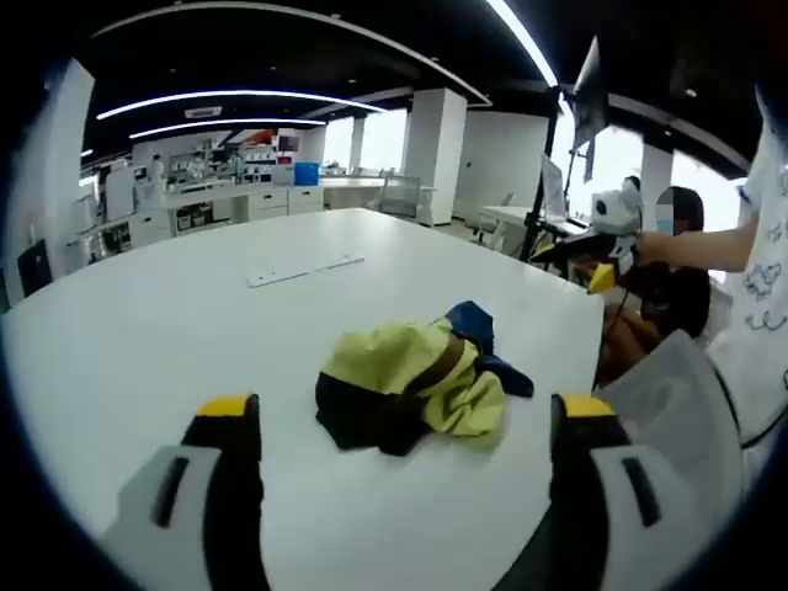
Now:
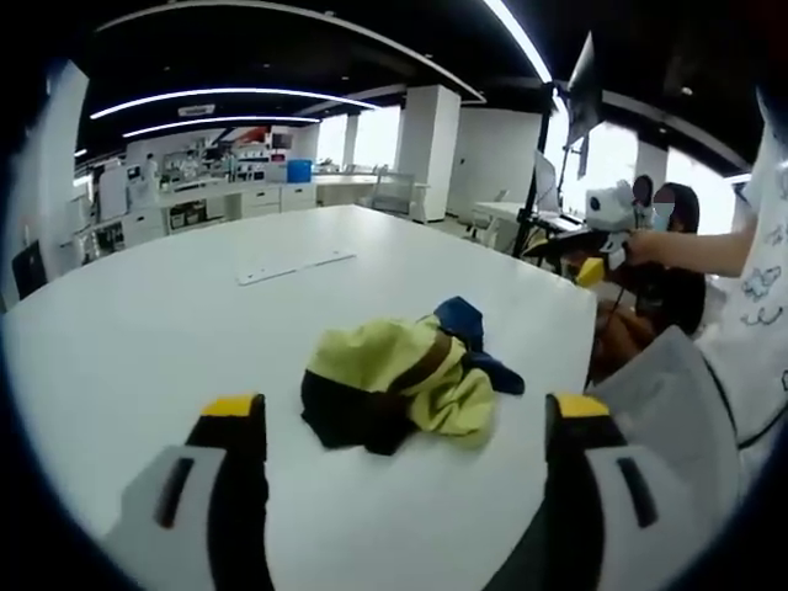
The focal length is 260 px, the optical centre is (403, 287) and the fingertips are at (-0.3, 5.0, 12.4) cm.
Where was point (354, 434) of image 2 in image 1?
[368, 435]
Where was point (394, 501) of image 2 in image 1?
[407, 502]
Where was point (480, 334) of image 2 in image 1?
[491, 337]
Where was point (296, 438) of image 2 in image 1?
[309, 440]
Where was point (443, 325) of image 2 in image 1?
[455, 328]
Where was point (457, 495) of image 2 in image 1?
[468, 496]
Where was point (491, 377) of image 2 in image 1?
[502, 379]
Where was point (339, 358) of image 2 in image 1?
[356, 361]
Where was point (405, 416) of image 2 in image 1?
[419, 418]
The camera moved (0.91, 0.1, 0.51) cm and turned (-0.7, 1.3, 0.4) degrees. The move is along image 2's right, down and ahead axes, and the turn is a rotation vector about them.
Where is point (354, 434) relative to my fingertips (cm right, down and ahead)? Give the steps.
Match in image 1: (368, 435)
Lens distortion: too large to triangulate
Depth ≈ 22.4 cm
Right of the camera ≈ -4.9 cm
Down from the camera ≈ 14.5 cm
Offset = (right, down, depth) - fingertips = (-4.9, 14.5, 22.4) - (-0.3, 5.0, 12.4) = (-4.6, 9.5, 10.0) cm
Between the fingers? no
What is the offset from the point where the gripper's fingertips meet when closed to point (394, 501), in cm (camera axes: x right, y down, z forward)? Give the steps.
Match in image 1: (407, 502)
Lens distortion: too large to triangulate
Depth ≈ 16.7 cm
Right of the camera ≈ -0.8 cm
Down from the camera ≈ 18.4 cm
Offset = (right, down, depth) - fingertips = (-0.8, 18.4, 16.7) - (-0.3, 5.0, 12.4) = (-0.5, 13.4, 4.3) cm
Between the fingers? no
